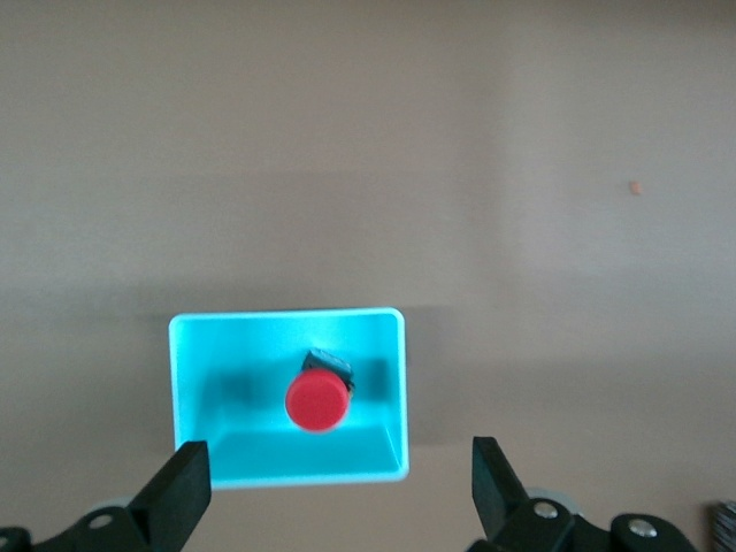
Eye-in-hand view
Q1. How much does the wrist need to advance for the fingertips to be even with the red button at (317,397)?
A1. About 9.1 cm, forward only.

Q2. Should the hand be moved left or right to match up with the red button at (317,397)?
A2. Should be left.

